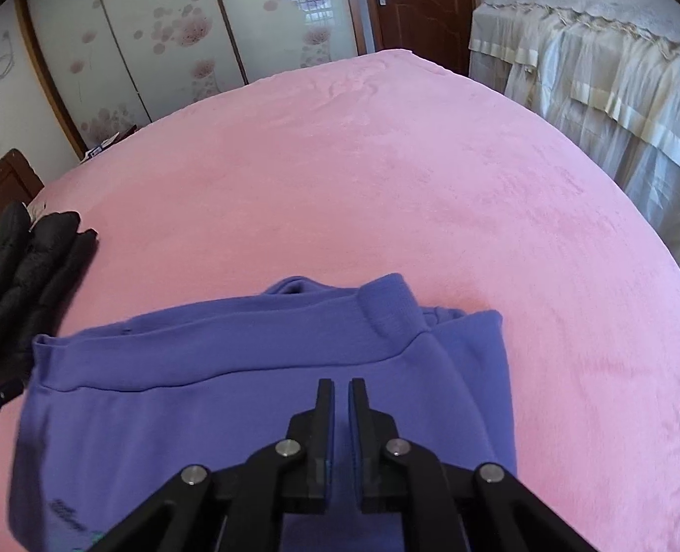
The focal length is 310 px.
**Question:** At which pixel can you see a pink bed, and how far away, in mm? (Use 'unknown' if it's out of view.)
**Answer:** [388, 189], 315 millimeters

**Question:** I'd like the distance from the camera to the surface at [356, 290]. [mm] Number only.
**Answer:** 209

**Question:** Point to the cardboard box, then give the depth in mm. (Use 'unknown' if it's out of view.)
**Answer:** unknown

